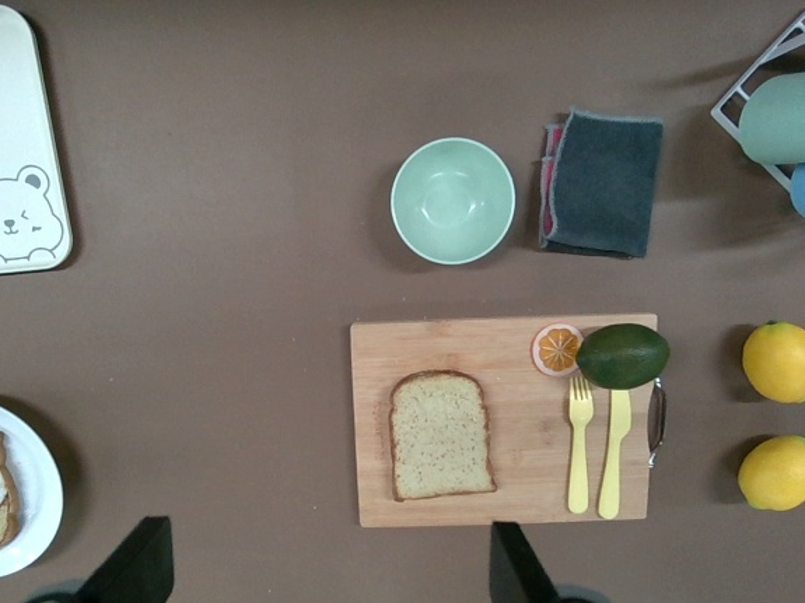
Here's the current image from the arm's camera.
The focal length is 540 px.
To center on the avocado, the arm must translate right.
The distance from the camera to the avocado is 52 centimeters.
